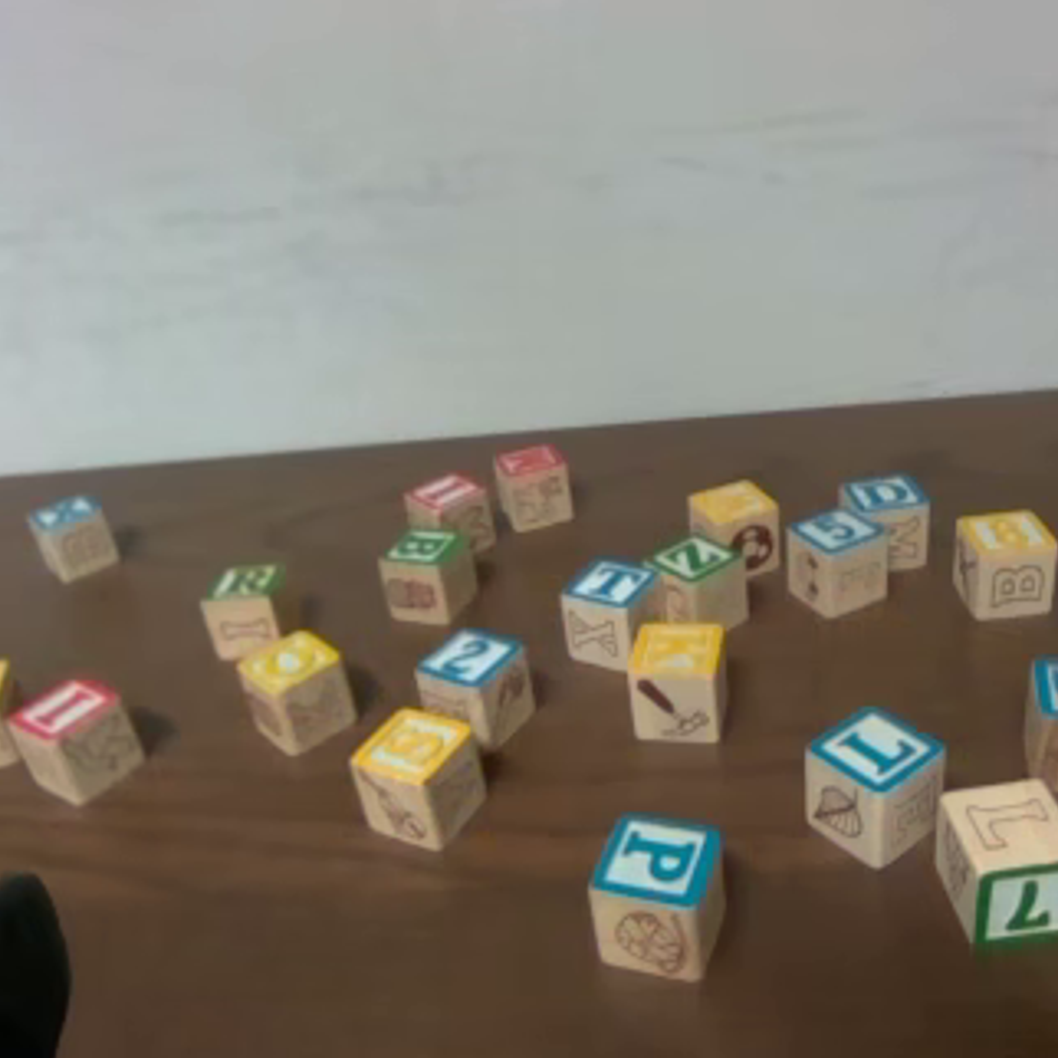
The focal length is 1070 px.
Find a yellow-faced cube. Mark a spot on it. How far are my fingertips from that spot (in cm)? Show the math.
Where the fingertips would meet: pixel (588, 975), depth ≈ 9.5 cm
Yellow-faced cube: pixel (415, 763), depth ≈ 33.5 cm
Ahead = object depth − fingertip depth = 33.5 − 9.5 = 24.0 cm
Right of the fingertips ≈ -5.5 cm
Down from the fingertips ≈ 2.2 cm
Distance = √(ahead² + right² + down²) = √(24.0² + (-5.5)² + 2.2²) = 24.7 cm
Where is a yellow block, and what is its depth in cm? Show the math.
Position in the image: (678, 648)
Edges: (635, 650), (721, 650)
Apparent size = 721 − 635 = 86 px
Real size ≈ 2.9 cm
Depth = focal length × real size / apparent size = 1070 × 2.9 / 86 = 36.1 cm
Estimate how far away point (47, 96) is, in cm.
55.4
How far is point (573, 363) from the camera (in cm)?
61.1
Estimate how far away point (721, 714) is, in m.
0.37
